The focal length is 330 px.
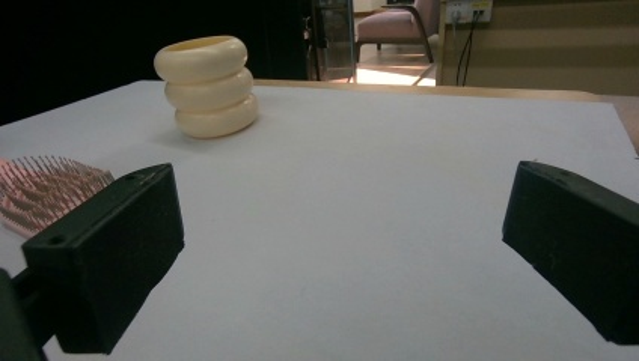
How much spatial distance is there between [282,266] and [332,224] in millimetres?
47

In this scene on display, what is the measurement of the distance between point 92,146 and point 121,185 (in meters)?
0.415

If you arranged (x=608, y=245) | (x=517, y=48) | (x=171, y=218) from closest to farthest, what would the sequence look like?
(x=608, y=245)
(x=171, y=218)
(x=517, y=48)

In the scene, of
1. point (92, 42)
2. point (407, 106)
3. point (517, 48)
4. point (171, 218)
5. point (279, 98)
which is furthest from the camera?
point (517, 48)

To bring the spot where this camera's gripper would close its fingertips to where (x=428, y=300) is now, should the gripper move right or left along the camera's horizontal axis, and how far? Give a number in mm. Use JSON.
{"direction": "right", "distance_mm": 47}

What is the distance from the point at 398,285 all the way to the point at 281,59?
5.112ft

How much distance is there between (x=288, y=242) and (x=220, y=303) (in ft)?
0.185

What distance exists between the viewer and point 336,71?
7.457 ft

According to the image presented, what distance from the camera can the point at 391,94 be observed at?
44.4 cm

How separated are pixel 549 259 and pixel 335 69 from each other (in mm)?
2324

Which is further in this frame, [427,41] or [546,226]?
[427,41]

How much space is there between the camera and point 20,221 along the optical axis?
266 millimetres

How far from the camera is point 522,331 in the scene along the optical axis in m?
0.145

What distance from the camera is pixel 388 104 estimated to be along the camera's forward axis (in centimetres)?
41.2

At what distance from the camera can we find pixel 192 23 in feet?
4.491

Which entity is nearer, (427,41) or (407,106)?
(407,106)

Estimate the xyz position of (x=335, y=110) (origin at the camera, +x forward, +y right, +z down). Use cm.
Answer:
(41.7, 2.1, -8.9)

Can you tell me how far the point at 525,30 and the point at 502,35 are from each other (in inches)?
3.02

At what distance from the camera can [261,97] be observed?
0.506m

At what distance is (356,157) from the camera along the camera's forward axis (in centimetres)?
30.6

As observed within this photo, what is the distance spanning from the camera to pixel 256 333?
0.163 meters

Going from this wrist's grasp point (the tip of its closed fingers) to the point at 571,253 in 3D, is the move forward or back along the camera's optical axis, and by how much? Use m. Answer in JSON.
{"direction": "back", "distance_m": 0.041}

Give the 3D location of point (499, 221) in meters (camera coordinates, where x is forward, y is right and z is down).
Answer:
(0.204, 0.113, 0.026)

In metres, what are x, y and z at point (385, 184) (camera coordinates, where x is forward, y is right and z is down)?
(0.261, 0.052, 0.003)

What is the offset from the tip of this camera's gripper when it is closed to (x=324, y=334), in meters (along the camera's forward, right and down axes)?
(0.045, -0.006, 0.068)

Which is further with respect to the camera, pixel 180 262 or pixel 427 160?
pixel 427 160

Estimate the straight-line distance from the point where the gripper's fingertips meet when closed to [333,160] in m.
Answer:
0.196
